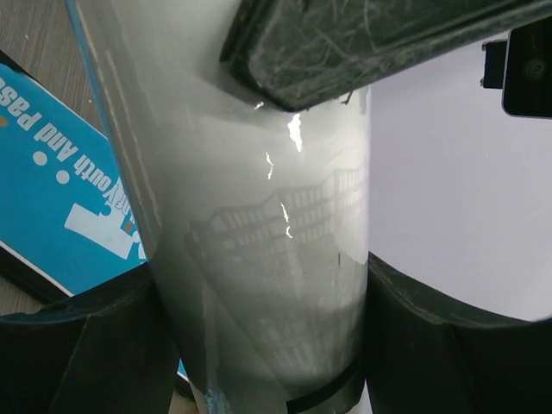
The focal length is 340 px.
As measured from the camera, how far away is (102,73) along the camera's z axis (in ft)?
0.209

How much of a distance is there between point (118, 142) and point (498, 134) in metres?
0.708

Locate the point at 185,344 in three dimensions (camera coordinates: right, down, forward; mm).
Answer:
(-25, 38, 93)

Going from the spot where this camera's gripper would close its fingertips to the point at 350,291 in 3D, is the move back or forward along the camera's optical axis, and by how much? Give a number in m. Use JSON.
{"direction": "back", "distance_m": 0.058}

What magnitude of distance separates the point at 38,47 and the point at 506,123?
708 millimetres

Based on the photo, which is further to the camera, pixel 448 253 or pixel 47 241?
pixel 448 253

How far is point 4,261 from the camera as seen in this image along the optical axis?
25.3 cm

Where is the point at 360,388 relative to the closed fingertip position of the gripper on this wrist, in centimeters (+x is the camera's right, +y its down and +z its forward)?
(3.0, 4.1, -4.2)

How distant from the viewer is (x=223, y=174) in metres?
0.066

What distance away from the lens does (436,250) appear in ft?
1.978

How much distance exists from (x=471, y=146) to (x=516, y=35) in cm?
54.1

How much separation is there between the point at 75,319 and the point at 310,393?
6.5 centimetres

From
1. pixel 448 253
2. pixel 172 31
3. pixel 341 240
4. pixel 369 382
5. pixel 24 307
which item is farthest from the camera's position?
pixel 448 253

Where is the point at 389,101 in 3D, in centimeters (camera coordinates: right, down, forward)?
(23.5, -22.1, 70.6)

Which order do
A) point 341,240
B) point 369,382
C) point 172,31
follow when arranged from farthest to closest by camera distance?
1. point 369,382
2. point 341,240
3. point 172,31

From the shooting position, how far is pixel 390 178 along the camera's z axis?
26.15 inches

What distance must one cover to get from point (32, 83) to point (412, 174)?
59.9 cm

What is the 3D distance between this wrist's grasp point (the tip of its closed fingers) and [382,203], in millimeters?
550

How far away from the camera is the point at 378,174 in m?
0.676

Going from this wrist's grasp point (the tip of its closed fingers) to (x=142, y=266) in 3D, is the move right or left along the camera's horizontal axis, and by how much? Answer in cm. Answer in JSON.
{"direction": "left", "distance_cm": 4.0}

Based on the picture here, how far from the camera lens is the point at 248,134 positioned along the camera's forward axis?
0.064m

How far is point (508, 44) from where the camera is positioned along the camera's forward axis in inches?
6.16

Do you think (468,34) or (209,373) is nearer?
(468,34)

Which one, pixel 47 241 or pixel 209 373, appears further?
pixel 47 241

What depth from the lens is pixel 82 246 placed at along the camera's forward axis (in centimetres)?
31.1

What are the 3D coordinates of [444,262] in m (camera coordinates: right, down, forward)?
(0.296, 0.099, 0.594)

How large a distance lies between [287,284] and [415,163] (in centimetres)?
64.3
